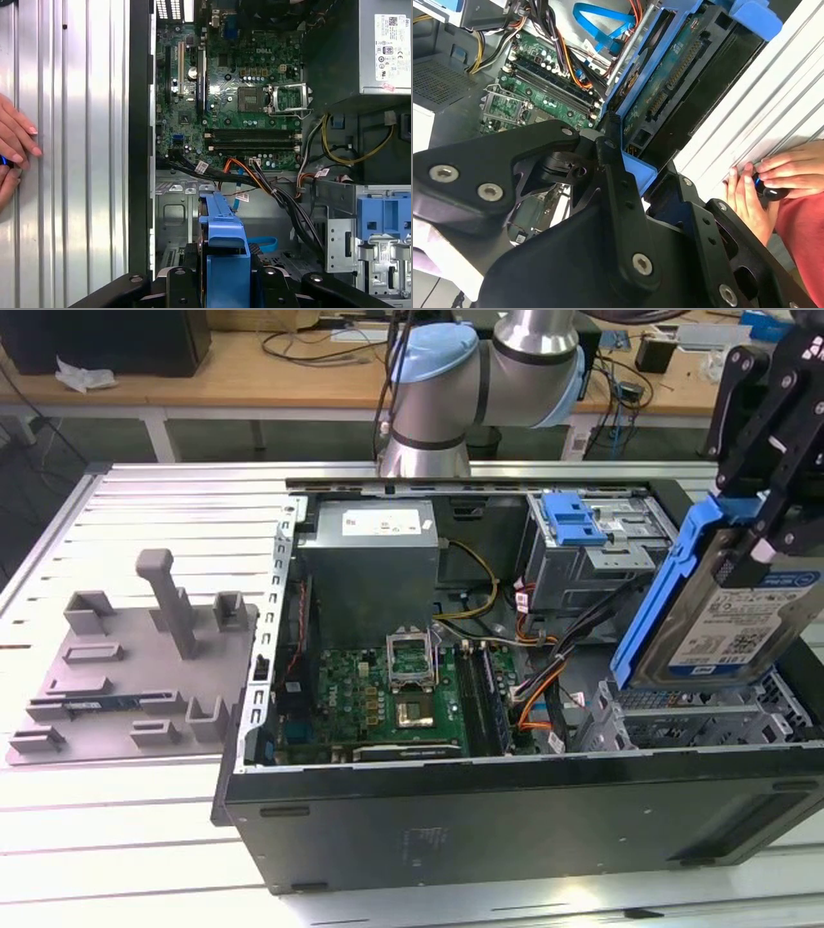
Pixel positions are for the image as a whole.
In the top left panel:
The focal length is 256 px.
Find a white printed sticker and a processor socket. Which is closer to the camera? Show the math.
White printed sticker: pixel (391, 40), depth: about 29.2 cm
Processor socket: pixel (260, 98), depth: about 42.8 cm
Compare the depths: 29.2 < 42.8
Answer: white printed sticker
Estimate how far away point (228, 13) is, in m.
0.39
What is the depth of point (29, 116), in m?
0.43
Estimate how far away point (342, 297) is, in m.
0.10
